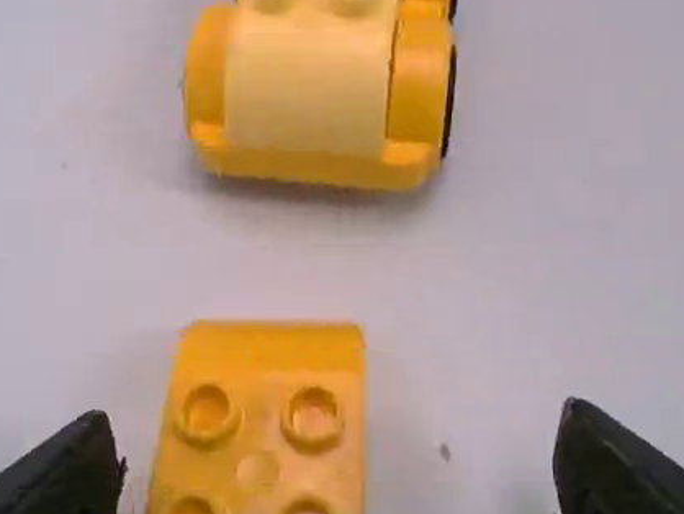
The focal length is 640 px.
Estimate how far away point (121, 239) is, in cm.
14.5
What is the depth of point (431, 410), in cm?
12.1
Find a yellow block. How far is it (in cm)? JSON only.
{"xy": [257, 480], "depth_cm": 9.1}
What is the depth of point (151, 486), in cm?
9.1
